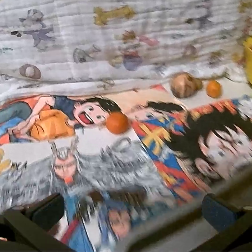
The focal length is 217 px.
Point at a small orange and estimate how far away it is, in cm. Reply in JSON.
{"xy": [117, 122], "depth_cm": 30.9}
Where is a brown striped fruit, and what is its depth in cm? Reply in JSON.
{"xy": [184, 85], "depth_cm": 38.1}
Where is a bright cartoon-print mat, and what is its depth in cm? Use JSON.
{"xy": [101, 161], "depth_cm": 27.8}
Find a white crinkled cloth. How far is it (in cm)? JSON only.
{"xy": [72, 13], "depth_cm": 27.9}
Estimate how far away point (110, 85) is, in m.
0.377
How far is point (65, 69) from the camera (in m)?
0.340
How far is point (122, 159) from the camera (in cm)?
28.3
